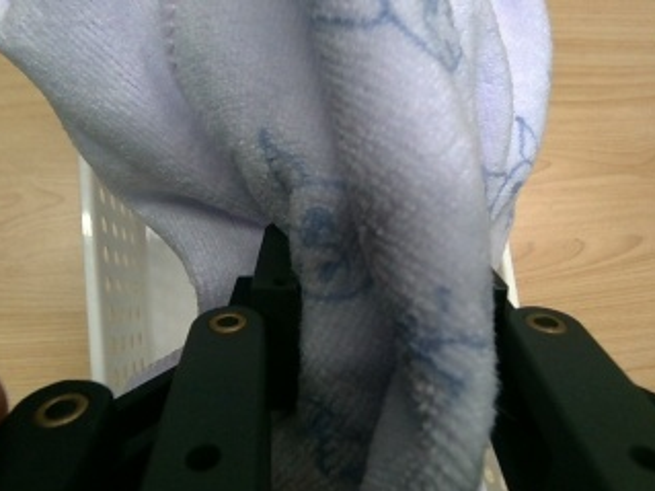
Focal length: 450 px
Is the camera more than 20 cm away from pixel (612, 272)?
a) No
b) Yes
b
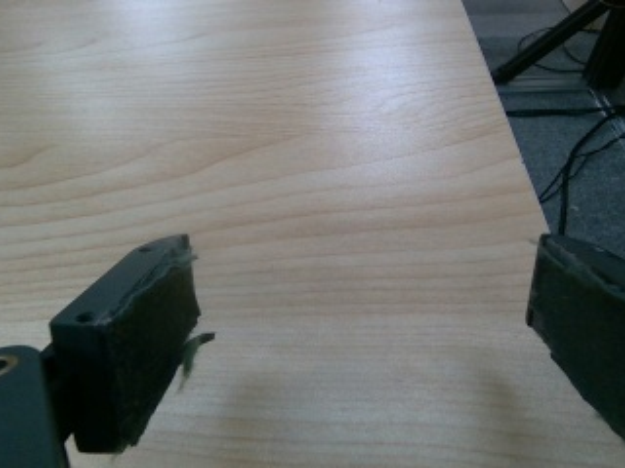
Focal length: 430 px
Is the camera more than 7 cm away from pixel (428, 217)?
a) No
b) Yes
b
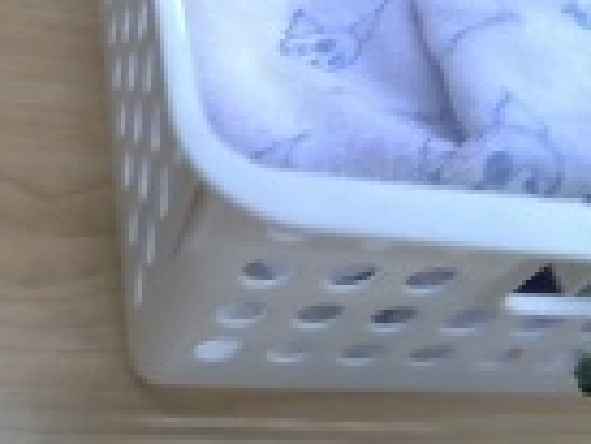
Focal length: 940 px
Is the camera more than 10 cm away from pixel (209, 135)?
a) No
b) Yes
b
